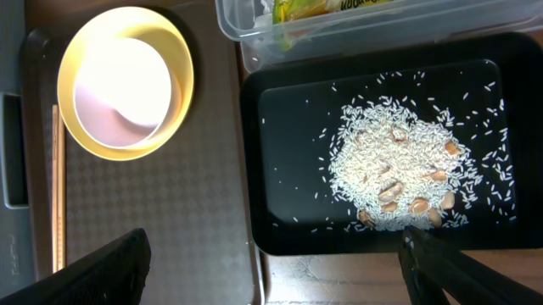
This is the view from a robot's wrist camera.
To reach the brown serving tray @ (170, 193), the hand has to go left.
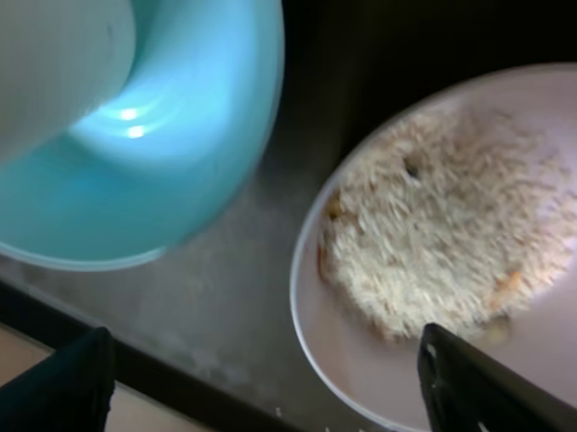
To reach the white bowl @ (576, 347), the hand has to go right.
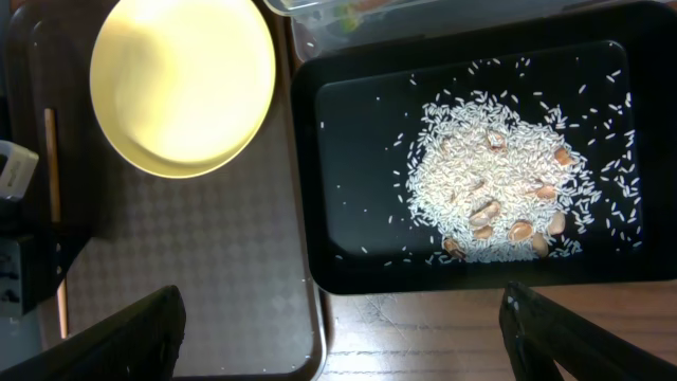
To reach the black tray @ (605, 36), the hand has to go right.
